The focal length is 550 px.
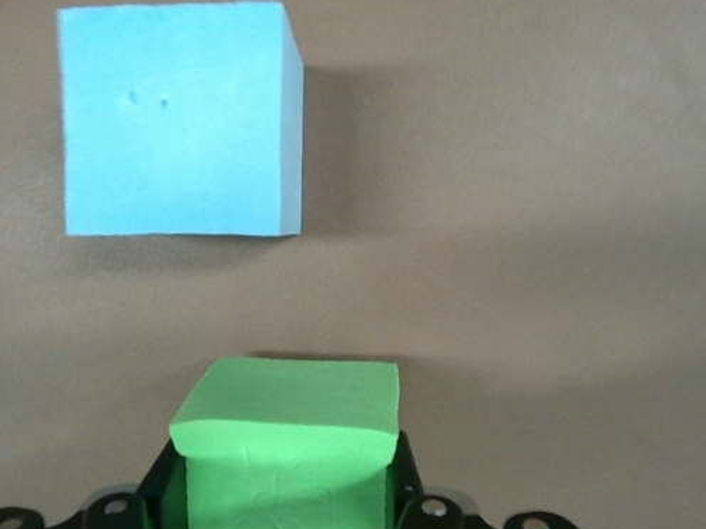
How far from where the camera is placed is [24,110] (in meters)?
0.201

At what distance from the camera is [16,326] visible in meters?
0.206

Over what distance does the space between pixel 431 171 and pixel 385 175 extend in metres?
0.017

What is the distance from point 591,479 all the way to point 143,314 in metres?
0.180

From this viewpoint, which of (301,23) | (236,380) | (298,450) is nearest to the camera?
(298,450)

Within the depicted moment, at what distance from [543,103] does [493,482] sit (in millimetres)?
141

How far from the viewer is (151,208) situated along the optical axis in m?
0.144

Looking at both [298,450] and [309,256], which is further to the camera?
[309,256]

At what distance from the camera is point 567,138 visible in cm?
20.1

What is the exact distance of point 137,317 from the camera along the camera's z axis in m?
0.206

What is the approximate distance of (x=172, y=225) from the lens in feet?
0.473

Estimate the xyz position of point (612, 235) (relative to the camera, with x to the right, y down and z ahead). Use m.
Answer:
(0.093, -0.010, 0.203)

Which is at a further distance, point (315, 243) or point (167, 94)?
point (315, 243)

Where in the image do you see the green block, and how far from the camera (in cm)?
(286, 414), 13.8 cm

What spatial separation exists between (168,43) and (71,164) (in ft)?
0.134

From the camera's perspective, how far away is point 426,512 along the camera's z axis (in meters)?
0.115

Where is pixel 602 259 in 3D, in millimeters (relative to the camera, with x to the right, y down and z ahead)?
(90, -2, 204)

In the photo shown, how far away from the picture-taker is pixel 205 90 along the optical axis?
14.2 cm
